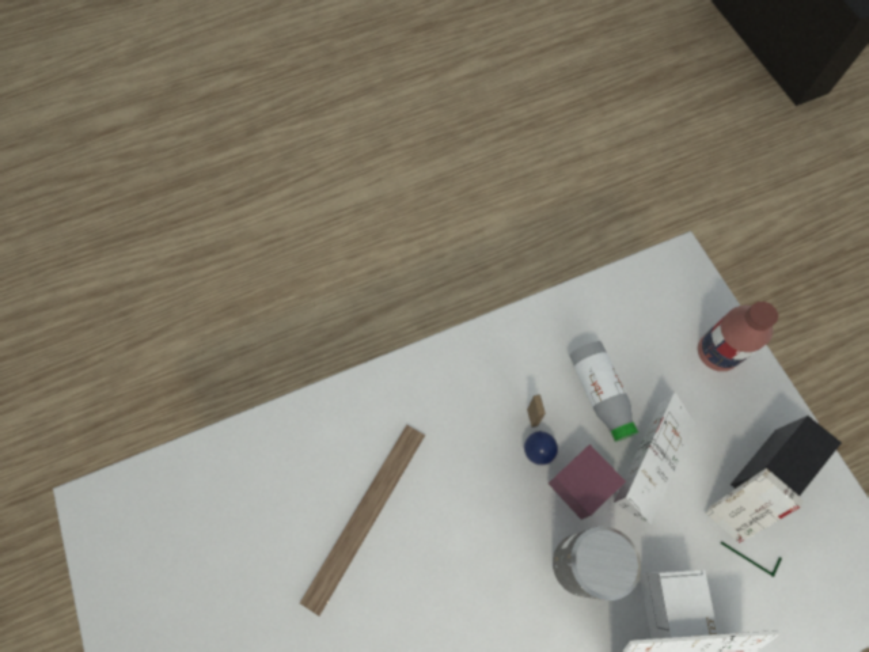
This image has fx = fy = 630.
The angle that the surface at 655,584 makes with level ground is 89°.
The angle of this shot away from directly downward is 22°.
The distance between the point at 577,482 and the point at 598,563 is 107mm.
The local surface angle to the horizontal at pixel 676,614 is 0°.
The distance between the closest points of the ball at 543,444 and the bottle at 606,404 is 59mm.
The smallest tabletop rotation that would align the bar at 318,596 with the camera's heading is 33°.
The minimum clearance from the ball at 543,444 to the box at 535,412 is 9mm.
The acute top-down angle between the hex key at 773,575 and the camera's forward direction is 54°.
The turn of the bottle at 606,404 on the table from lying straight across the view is 71°.
